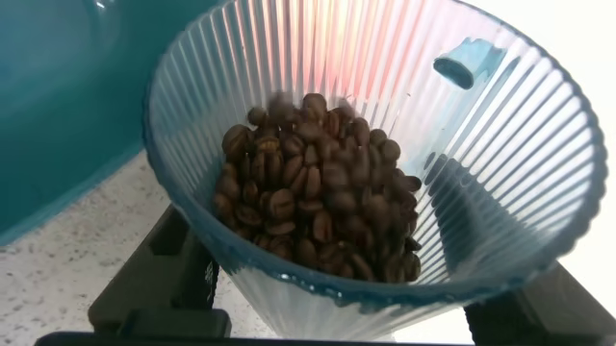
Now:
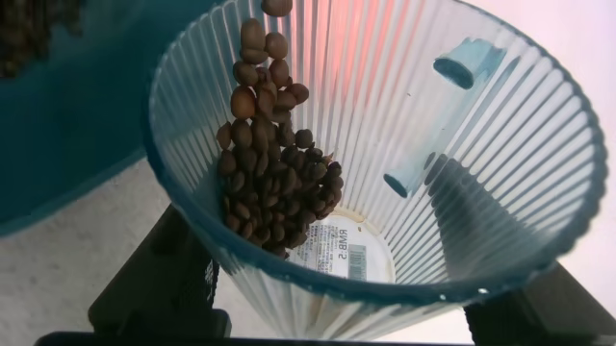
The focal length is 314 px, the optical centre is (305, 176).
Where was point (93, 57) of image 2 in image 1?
[83, 90]
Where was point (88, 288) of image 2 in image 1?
hidden
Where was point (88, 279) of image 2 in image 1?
hidden
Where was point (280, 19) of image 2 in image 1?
moved
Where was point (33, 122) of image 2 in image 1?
[22, 157]
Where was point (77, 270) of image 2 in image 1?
hidden
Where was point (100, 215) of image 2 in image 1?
[120, 242]
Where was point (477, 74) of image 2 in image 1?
moved
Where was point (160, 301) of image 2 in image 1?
on the gripper
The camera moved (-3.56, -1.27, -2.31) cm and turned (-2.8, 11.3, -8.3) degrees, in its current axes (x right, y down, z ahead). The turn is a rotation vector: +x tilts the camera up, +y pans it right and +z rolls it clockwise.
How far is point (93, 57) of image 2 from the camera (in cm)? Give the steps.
Same point in image 1: (83, 90)
Lens distortion: small
Without the rotation = (83, 90) rotated by (2.8, -11.3, 8.3) degrees = (-12, 13)
Disparity in x = -12 − 93 = -105 px
Pixels from centre = -12 − 305 = -317 px
Depth = (focal length × move right − pixels from centre × move ahead) ÷ disparity = (314 × (-3.56) − (-317) × (-2.31)) ÷ (-105) = (-1117.84 − 732.27) ÷ (-105) = -1850.11 ÷ (-105) = 17.6 cm
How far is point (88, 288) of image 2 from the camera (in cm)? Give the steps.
Same point in image 1: hidden, so can't triangulate
Depth ≈ 22.4 cm
